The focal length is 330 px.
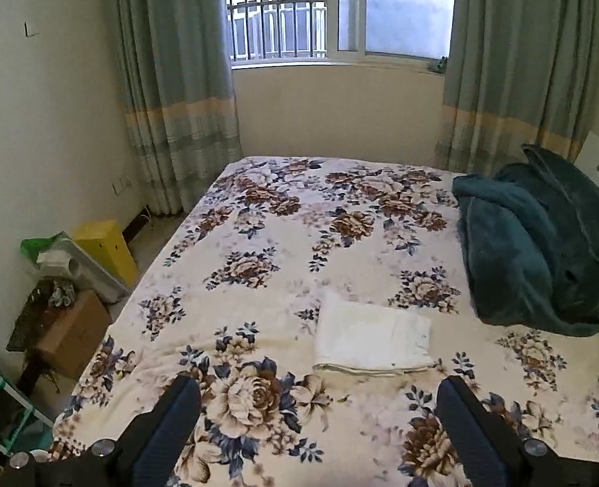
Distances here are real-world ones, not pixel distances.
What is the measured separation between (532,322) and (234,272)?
0.979 m

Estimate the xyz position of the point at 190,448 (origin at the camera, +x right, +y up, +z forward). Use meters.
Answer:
(-0.256, -0.452, 0.612)

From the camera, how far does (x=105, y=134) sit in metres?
1.724

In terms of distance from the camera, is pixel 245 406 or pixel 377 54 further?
pixel 377 54

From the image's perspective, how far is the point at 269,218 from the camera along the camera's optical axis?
4.315 feet

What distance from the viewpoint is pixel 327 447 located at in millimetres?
612

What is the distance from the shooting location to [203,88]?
174.2 cm

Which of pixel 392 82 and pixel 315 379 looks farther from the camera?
pixel 392 82

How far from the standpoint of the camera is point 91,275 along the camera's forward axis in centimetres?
139.8

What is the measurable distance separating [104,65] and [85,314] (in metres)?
1.471

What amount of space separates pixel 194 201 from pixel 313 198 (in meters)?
1.079

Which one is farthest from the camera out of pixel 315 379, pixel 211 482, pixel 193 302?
pixel 193 302

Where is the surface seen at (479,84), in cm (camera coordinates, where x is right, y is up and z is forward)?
(91.1, 86.4, 140.1)

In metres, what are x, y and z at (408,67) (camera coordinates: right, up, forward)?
(0.571, 0.985, 1.564)

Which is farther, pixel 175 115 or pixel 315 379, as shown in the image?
pixel 175 115

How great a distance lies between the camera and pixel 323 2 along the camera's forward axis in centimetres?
162.1

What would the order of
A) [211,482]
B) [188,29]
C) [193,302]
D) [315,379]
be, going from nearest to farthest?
1. [211,482]
2. [315,379]
3. [193,302]
4. [188,29]

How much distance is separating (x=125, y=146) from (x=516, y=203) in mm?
2202

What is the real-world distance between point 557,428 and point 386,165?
1404 mm

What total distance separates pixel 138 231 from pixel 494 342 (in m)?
2.205

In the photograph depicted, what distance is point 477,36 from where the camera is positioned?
1262 millimetres

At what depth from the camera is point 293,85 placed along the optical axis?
67.62 inches

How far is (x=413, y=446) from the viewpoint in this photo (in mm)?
596
